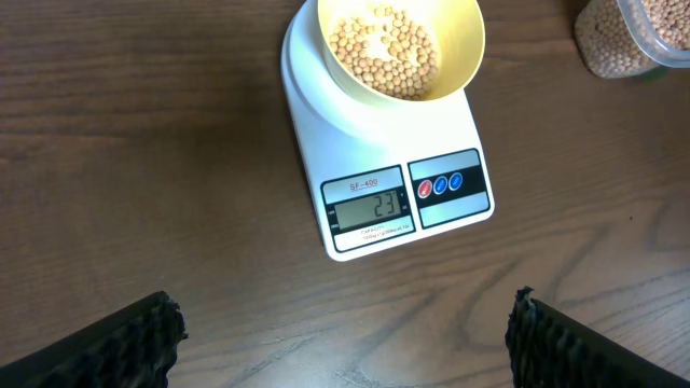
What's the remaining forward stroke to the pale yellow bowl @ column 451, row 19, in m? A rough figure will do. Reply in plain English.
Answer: The approach depth from the fingertips to the pale yellow bowl @ column 451, row 19 is about 0.23 m.
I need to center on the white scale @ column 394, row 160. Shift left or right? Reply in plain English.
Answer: Compared with the jaws, the white scale @ column 394, row 160 is off to the right.
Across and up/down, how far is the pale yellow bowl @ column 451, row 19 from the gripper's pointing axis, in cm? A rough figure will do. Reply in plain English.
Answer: To line the gripper up with the pale yellow bowl @ column 451, row 19 in its own frame, it should move 8 cm right and 8 cm up.
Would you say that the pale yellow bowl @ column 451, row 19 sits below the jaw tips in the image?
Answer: No.
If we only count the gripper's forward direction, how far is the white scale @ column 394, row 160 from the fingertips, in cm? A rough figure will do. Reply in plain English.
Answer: The fingertips would draw even with the white scale @ column 394, row 160 after a forward move of 19 cm.
